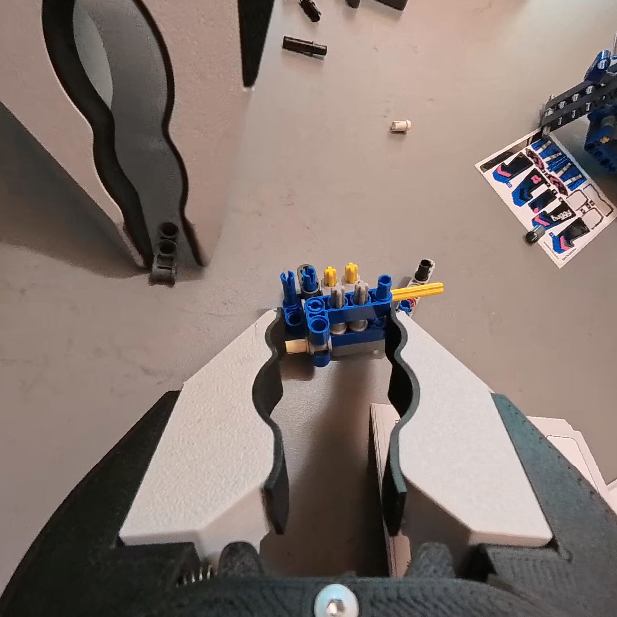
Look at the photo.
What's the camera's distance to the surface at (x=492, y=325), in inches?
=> In camera coordinates, the surface at (x=492, y=325) has a depth of 7.3 inches.
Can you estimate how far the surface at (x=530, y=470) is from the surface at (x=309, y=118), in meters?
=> The surface at (x=309, y=118) and the surface at (x=530, y=470) sit about 0.195 meters from each other.
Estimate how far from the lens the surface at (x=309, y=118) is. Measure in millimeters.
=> In this image, the depth of the surface at (x=309, y=118) is roughly 208 millimeters.
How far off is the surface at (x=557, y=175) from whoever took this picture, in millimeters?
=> The z-distance from the camera to the surface at (x=557, y=175) is 244 millimeters.
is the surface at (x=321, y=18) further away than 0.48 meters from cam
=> Nope
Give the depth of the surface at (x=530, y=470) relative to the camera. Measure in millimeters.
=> The camera sees the surface at (x=530, y=470) at a depth of 67 millimeters.
